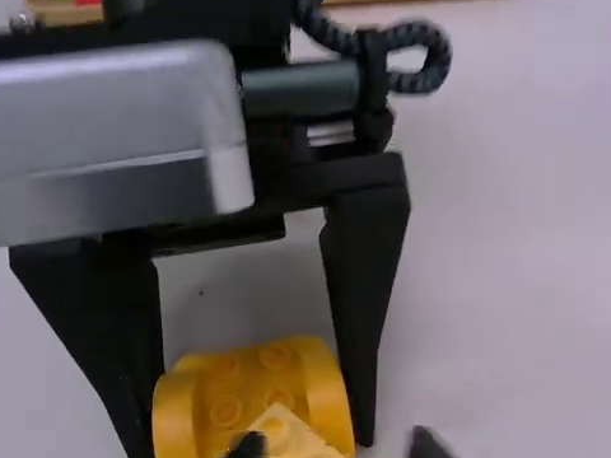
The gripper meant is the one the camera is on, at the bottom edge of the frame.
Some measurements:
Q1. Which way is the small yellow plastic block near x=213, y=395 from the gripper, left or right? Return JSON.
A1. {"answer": "left"}

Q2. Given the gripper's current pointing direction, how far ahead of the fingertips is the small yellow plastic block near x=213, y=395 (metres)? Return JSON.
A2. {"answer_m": 0.050}

